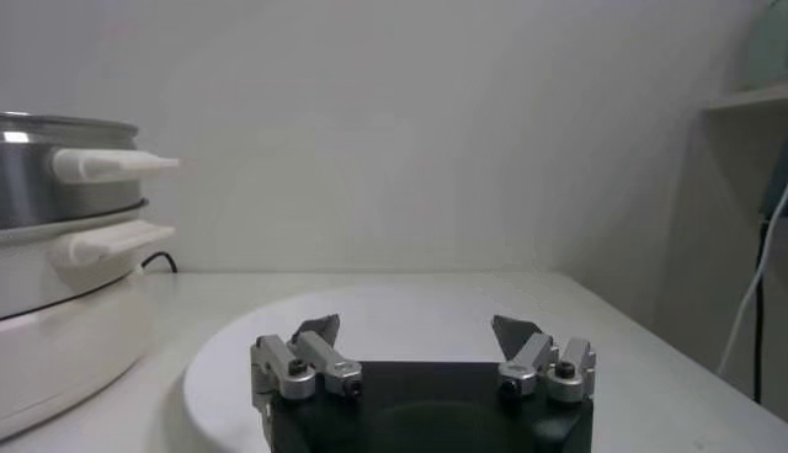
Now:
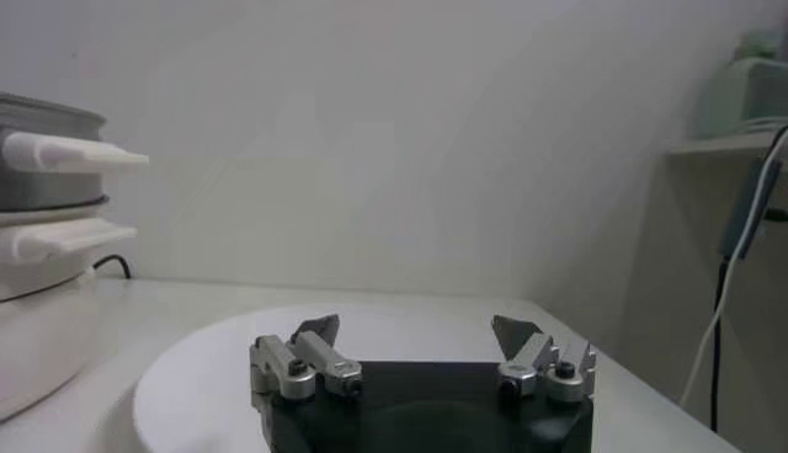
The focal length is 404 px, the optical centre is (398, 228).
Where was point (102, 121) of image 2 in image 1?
[135, 130]
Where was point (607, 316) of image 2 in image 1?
[643, 283]
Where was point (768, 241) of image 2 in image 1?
out of view
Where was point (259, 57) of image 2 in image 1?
[275, 50]
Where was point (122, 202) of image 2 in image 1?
[161, 202]
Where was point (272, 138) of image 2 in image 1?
[294, 129]
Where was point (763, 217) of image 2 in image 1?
out of view
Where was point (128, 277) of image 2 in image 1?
[175, 271]
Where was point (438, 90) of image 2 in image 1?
[454, 66]
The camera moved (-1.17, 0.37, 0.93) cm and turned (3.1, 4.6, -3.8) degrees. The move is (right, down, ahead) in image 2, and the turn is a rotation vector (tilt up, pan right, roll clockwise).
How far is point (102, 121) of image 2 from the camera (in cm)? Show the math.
Same point in image 1: (135, 130)
Lens distortion: small
Corrected for the turn = (135, 130) rotated by (-3.1, -4.6, 3.8) degrees = (97, 129)
Parallax in y = 129 - 121 = 8 px, too small to triangulate
Depth ≈ 33.4 cm
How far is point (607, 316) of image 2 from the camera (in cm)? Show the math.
Same point in image 1: (643, 283)
Lens distortion: small
Corrected for the turn = (643, 283) rotated by (-3.1, -4.6, 3.8) degrees = (598, 317)
Parallax in x = 598 - 607 = -9 px, too small to triangulate
Depth ≈ 70.9 cm
